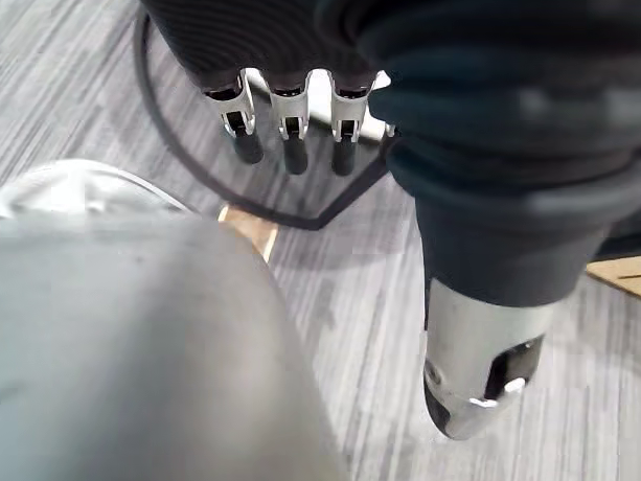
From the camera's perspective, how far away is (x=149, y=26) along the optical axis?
580mm

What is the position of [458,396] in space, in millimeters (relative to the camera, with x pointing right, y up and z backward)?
(40, -45, -90)

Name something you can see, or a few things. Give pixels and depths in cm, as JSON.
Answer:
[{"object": "grey plank floor", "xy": [111, 71], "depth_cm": 54.9}]

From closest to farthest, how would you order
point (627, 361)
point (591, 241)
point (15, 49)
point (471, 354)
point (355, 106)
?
point (591, 241)
point (471, 354)
point (355, 106)
point (15, 49)
point (627, 361)

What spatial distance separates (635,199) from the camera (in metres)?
0.046

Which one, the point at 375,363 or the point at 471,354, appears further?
the point at 375,363

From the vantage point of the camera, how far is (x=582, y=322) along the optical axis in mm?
710

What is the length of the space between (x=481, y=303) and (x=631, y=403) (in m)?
1.000

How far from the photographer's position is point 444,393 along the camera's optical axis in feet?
0.305

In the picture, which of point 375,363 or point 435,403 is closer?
point 435,403

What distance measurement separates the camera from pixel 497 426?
0.594m

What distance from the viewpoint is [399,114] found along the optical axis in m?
0.063

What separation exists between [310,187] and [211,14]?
1.720 ft

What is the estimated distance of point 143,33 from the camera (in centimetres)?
57.5

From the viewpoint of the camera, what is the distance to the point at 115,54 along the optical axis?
55.7 centimetres

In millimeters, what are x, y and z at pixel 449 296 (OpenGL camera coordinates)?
(31, -13, -75)

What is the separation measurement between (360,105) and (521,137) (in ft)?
0.350
